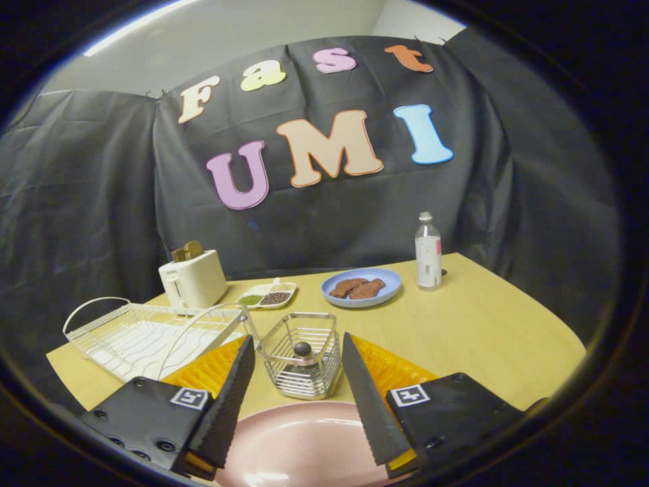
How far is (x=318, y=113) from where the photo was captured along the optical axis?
74.6 cm

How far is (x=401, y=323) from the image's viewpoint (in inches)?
15.01

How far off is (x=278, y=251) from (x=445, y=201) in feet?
2.29

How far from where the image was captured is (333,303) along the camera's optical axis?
1.633ft

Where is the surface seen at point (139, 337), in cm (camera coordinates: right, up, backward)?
(-44.6, -26.4, -35.0)

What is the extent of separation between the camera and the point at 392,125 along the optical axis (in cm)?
71.5

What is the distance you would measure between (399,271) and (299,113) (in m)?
0.78

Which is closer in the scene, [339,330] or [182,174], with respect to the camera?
[339,330]

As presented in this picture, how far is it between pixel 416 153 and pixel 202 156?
92.1 centimetres

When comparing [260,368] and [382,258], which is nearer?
[260,368]

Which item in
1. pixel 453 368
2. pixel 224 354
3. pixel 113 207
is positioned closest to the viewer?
pixel 224 354

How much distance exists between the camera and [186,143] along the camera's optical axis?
0.84m

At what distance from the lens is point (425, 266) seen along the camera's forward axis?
0.48 metres

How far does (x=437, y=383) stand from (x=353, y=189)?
789 mm

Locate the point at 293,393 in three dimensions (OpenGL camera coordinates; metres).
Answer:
(-0.034, -0.224, -0.224)

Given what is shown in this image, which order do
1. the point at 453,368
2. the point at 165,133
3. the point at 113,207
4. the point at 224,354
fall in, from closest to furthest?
the point at 224,354 < the point at 453,368 < the point at 113,207 < the point at 165,133

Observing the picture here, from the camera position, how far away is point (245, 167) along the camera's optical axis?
831 millimetres

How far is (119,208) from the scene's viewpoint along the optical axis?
74.1 centimetres

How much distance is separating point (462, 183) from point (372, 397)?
2.862 ft

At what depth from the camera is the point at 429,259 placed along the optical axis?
1.561 feet

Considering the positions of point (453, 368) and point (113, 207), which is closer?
point (453, 368)

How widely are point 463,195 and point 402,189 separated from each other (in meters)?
0.25

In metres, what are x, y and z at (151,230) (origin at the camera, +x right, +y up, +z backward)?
(-0.899, 0.092, -0.899)
